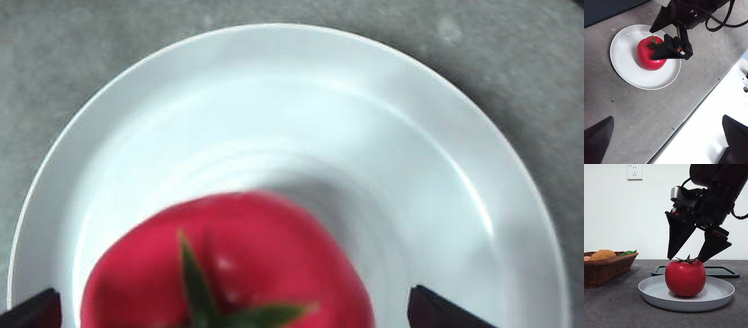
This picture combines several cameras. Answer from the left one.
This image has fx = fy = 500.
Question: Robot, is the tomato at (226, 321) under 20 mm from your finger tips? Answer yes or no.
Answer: yes

